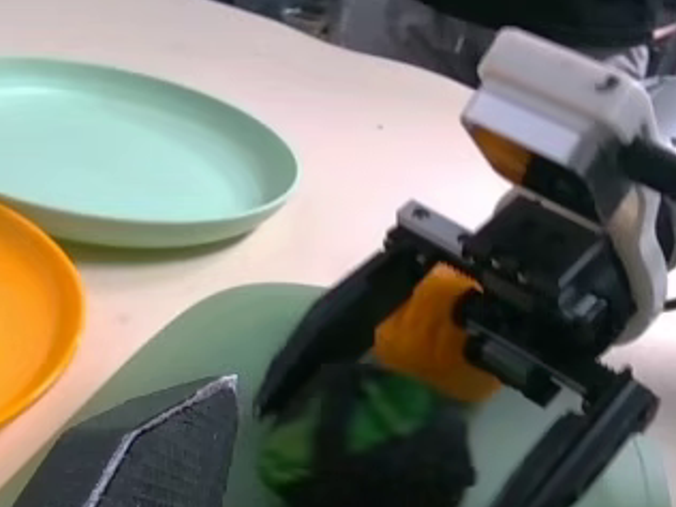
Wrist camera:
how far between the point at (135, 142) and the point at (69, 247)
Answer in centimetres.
12.5 cm.
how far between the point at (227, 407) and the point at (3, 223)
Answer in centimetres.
29.3 cm.
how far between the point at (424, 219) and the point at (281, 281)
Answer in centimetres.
13.9 cm.
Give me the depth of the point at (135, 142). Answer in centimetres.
50.3 cm.
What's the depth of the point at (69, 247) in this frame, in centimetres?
39.4 cm.
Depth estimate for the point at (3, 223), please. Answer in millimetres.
362 mm.
